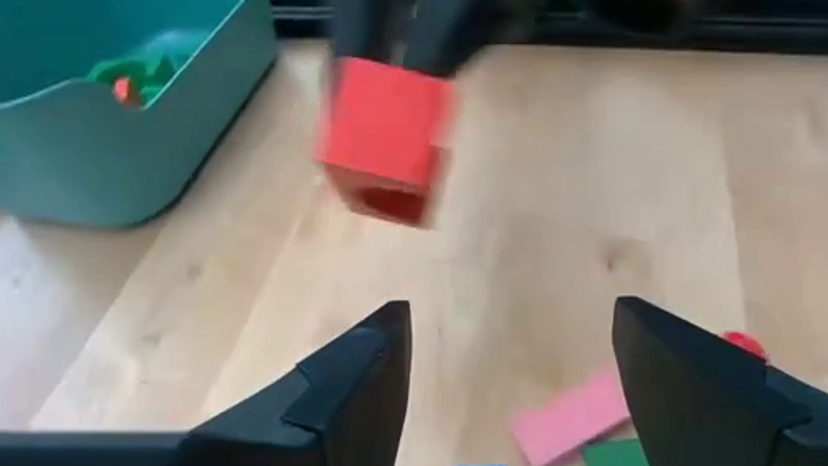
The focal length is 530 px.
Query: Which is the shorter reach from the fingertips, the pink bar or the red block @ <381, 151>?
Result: the red block
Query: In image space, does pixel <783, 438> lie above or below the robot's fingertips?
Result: below
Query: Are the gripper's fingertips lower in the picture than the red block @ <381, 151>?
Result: yes
